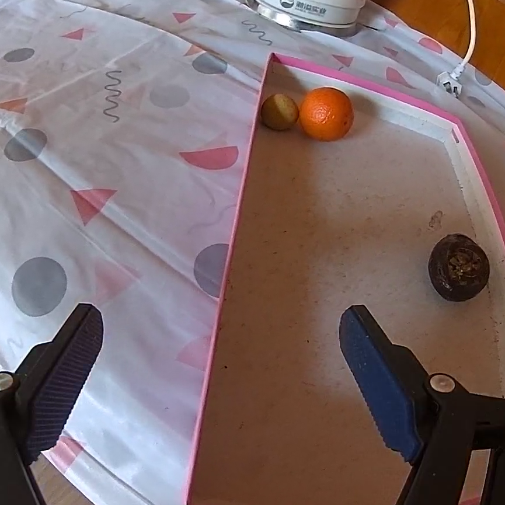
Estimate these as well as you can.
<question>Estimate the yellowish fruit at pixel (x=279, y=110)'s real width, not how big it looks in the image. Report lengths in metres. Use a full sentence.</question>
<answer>The span of the yellowish fruit at pixel (x=279, y=110) from edge to edge is 0.026 m.</answer>
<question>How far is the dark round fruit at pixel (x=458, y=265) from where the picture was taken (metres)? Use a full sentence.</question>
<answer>The image puts the dark round fruit at pixel (x=458, y=265) at a depth of 0.170 m.</answer>
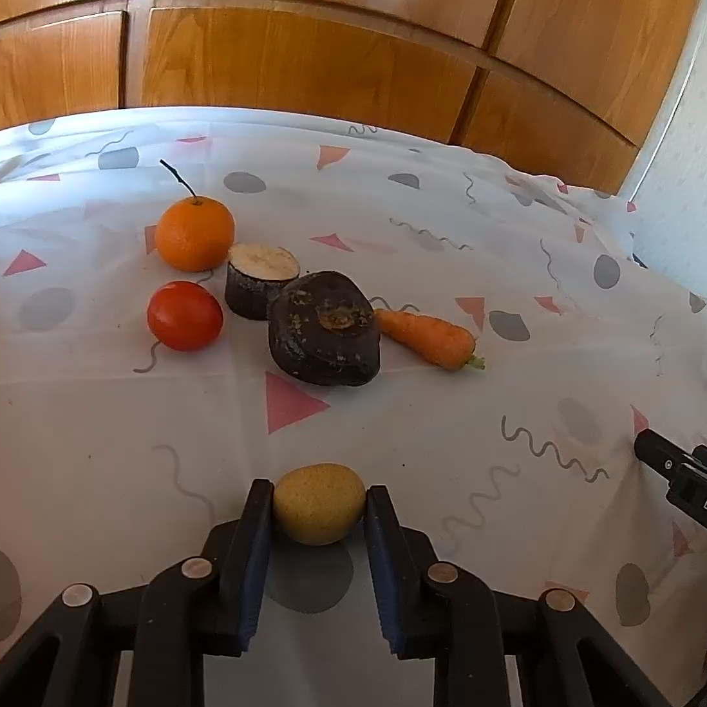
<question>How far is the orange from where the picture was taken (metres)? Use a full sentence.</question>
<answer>The image puts the orange at a depth of 0.169 m.</answer>
